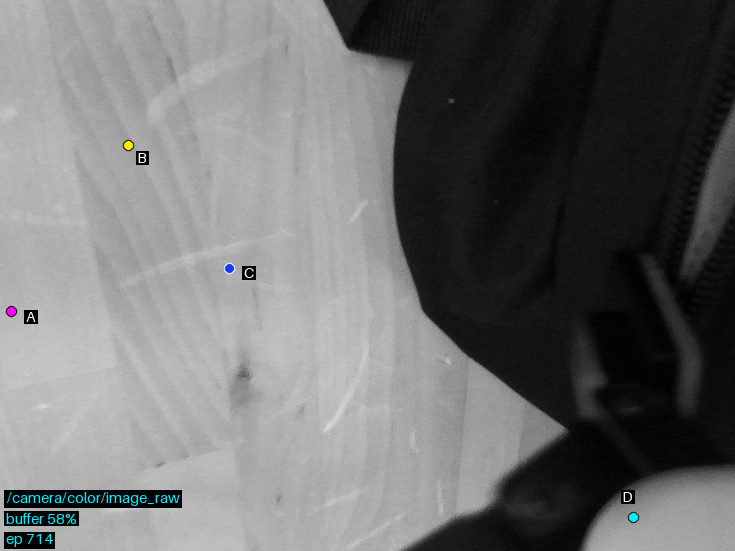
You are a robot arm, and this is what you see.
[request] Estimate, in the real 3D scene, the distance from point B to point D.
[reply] Roughly 16.1 centimeters.
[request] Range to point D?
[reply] Roughly 7.2 centimeters.
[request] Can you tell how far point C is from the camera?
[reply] Roughly 22.3 centimeters.
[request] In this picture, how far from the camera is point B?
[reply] Roughly 19.8 centimeters.
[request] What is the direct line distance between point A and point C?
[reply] Roughly 5.3 centimeters.
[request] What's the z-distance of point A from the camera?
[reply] Roughly 20.7 centimeters.
